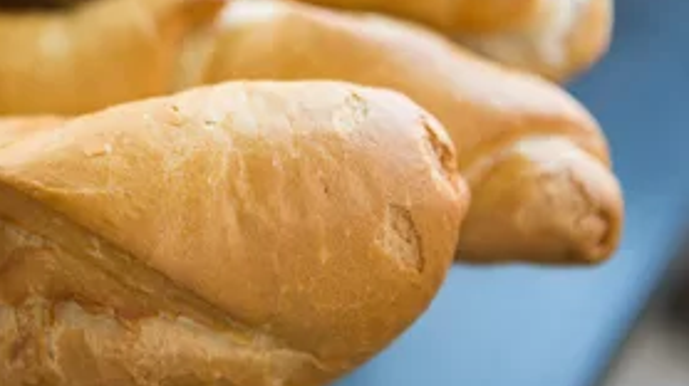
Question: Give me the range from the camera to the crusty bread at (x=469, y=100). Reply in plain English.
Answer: The distance between the camera and the crusty bread at (x=469, y=100) comes out to 612 millimeters.

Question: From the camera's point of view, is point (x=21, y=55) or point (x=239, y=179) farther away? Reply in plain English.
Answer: Between point (x=239, y=179) and point (x=21, y=55), the greater distance from the camera belongs to point (x=21, y=55).

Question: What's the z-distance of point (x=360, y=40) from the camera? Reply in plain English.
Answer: The scene depth at point (x=360, y=40) is 618 millimeters.

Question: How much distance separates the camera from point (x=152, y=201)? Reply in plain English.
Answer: The camera sees point (x=152, y=201) at a depth of 540 millimeters.

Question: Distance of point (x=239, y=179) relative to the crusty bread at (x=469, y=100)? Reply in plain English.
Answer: Between the crusty bread at (x=469, y=100) and point (x=239, y=179), the distance is 89 millimeters.

